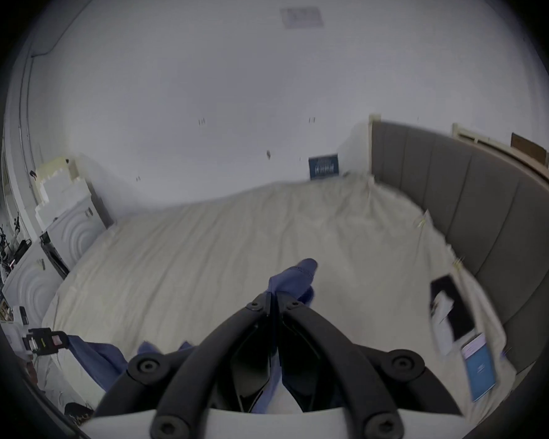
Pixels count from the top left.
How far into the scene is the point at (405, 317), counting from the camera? Estimated at 0.265 meters.
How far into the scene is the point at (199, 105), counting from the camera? Estimated at 0.814 meters.
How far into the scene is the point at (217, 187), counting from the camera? Estimated at 1.085 meters.
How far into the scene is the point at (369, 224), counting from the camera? Estimated at 0.527 meters.
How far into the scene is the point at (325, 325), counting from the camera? Estimated at 0.067 meters.
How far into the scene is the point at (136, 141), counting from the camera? Estimated at 0.898 meters.
